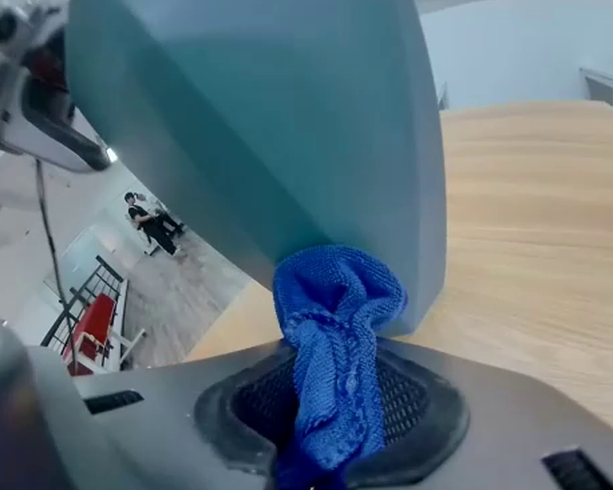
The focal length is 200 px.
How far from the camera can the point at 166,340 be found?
6.512 ft

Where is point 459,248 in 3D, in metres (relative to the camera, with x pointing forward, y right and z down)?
(0.192, 0.172, 0.005)

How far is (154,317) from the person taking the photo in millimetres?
2504

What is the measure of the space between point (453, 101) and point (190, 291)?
356.6cm

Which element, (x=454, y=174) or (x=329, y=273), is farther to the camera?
(x=454, y=174)

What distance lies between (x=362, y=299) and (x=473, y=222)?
218 mm

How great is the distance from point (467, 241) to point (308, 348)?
219 millimetres

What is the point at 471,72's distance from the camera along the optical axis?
1.009 metres

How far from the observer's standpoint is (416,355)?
7.4cm

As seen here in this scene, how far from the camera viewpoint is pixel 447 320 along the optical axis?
15.0 centimetres

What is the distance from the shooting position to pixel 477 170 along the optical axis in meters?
0.264

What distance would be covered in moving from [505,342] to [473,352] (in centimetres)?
2.9

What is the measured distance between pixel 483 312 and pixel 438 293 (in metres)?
0.046

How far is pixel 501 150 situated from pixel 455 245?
0.909 ft

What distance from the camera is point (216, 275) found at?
8.074ft

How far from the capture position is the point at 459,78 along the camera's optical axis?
1.104 meters

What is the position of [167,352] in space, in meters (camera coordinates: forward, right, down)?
(1.821, -1.465, 1.116)

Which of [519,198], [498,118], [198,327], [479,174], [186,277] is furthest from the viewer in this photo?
[186,277]

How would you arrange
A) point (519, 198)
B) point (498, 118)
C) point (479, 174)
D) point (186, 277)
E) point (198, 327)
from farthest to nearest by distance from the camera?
point (186, 277), point (198, 327), point (498, 118), point (479, 174), point (519, 198)

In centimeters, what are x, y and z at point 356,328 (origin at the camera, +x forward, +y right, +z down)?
(8.6, 2.2, 3.8)

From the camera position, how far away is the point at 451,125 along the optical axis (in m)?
0.452

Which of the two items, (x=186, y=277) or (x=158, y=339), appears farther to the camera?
(x=186, y=277)

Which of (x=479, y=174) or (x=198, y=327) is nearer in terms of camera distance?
(x=479, y=174)
